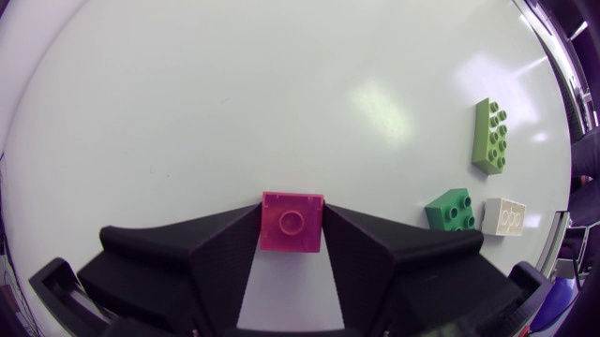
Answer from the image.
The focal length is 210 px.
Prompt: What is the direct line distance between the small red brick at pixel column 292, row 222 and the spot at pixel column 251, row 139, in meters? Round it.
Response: 0.06 meters

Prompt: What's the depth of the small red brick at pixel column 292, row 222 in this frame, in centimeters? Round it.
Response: 10 centimeters

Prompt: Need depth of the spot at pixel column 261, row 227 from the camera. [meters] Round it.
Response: 0.10 meters

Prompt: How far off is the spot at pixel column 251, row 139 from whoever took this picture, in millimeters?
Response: 135 millimeters

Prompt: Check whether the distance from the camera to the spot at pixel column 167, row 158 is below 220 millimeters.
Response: yes

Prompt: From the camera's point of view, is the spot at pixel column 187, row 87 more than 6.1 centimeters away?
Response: yes

